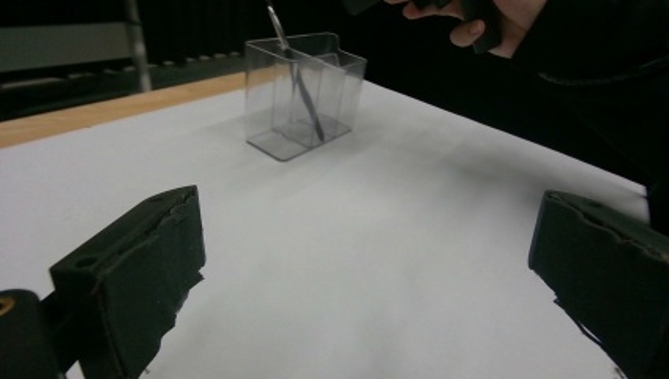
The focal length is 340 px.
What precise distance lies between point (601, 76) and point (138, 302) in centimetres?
35.5

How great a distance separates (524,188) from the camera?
37.8cm

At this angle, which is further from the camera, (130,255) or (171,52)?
(171,52)

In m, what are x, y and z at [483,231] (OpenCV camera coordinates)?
(0.133, 0.037, 0.306)

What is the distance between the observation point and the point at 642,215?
36.9 cm

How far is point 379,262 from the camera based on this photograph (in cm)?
25.6

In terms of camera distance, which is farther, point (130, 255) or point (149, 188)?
point (149, 188)

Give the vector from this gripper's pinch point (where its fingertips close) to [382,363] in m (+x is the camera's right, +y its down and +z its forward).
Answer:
(0.018, 0.091, 0.079)

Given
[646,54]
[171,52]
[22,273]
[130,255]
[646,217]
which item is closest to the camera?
[130,255]

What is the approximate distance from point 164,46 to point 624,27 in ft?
7.951

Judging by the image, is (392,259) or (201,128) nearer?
(392,259)

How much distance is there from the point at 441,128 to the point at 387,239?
257 mm

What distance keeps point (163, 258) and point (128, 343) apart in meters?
0.017

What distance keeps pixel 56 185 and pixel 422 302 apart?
0.962 ft

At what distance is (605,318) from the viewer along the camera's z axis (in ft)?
0.234

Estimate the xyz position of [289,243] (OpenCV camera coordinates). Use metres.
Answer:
(-0.034, 0.041, 0.258)

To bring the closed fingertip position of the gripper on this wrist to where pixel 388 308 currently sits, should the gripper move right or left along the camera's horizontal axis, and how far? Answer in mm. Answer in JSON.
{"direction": "right", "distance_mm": 26}

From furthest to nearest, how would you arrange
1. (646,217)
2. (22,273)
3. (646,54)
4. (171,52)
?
1. (171,52)
2. (646,217)
3. (646,54)
4. (22,273)

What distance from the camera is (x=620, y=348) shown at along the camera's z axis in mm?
68

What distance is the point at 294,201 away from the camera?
0.982 ft

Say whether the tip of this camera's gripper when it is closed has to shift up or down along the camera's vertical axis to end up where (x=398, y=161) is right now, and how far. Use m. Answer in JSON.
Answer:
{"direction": "up", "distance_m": 0.039}

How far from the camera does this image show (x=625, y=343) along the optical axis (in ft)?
0.222

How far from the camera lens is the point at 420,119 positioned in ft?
1.610

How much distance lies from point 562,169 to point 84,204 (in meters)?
0.507

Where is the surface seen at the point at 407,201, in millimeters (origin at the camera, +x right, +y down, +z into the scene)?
(69, 11, 325)

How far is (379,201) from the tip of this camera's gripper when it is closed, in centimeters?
20.7

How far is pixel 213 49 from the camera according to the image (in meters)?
2.416
